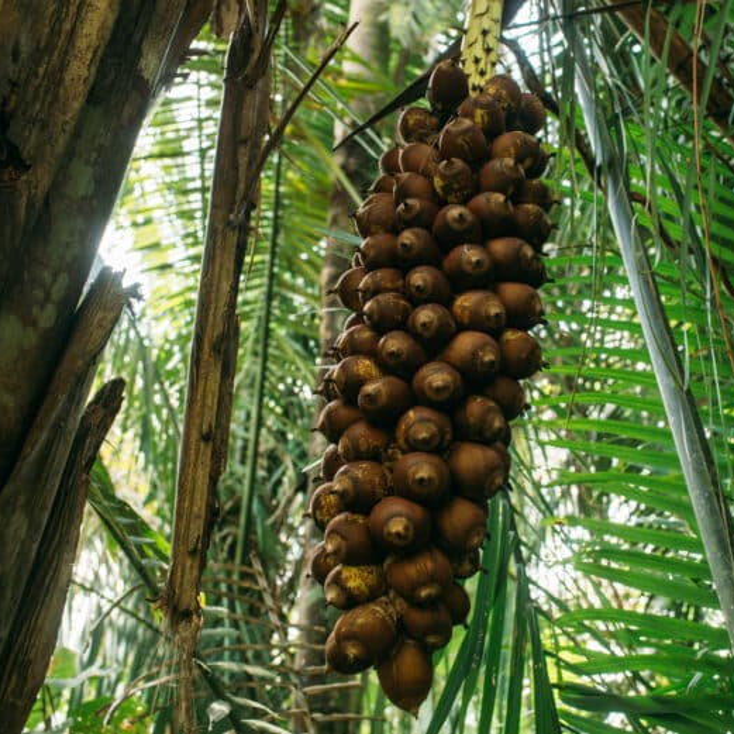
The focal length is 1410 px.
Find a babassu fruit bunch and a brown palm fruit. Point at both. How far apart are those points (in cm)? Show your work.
Babassu fruit bunch: at (428, 372), depth: about 175.9 cm
Brown palm fruit: at (406, 675), depth: about 166.4 cm
Gap across the image: about 35.8 cm
Depth gap = 175.9 - 166.4 = 9.5 cm
Distance = sqrt(gap across the image^2 + depth gap^2) = sqrt(35.8^2 + 9.5^2) = 37.0 cm
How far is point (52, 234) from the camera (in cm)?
167.6
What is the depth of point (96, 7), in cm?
171.7
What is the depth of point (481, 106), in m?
1.979
